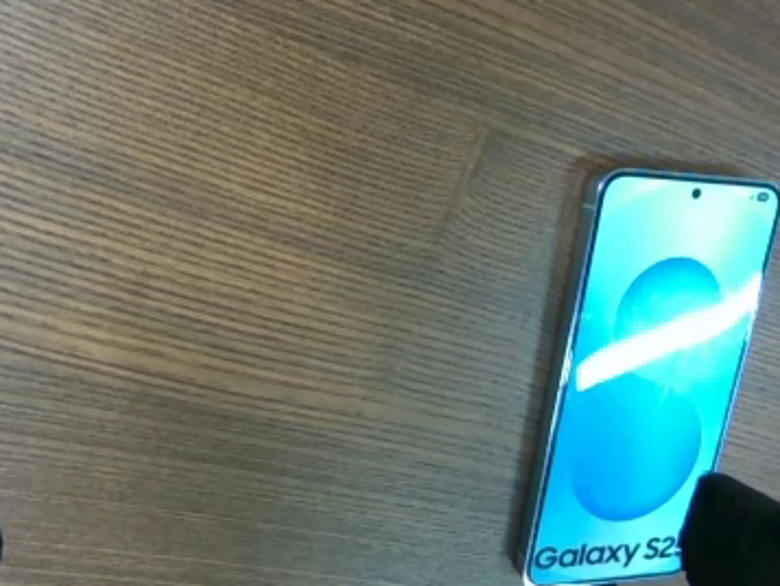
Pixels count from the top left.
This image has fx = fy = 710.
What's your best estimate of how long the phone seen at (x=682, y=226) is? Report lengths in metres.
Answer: 0.145
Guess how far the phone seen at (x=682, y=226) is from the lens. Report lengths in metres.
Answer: 0.222
